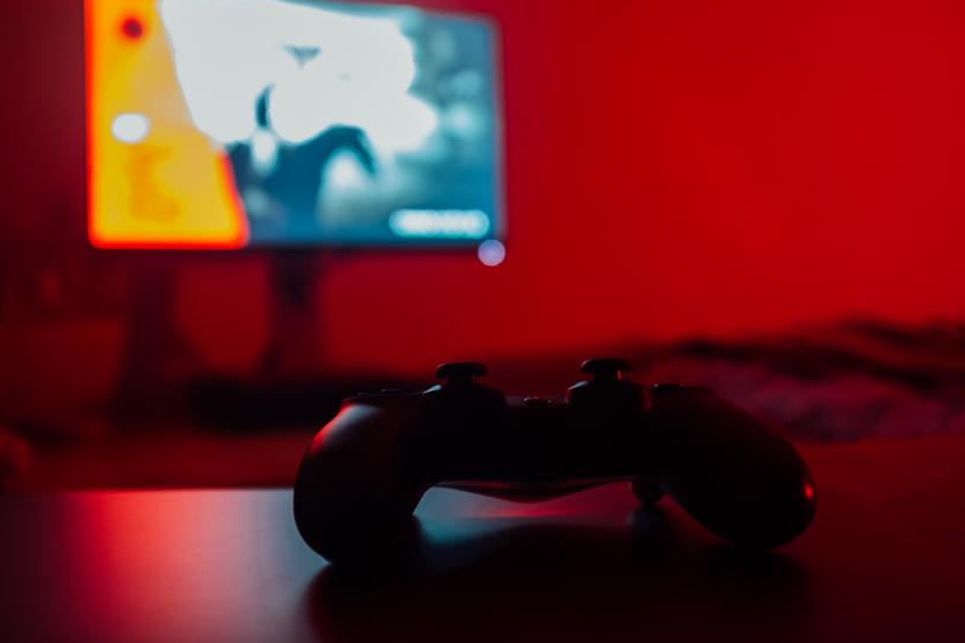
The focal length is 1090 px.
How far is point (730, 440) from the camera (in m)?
0.337
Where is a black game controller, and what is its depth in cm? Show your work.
Position in the image: (545, 456)
Edges: (303, 460), (798, 456)
Span in the image = sqrt((798 - 303)^2 + (460 - 456)^2) = 495 px
Real span ≈ 15.4 cm
Depth = focal length * real span / span in the image = 1090 * 15.4 / 495 = 33.9 cm
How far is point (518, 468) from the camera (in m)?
0.341
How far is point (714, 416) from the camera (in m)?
0.343
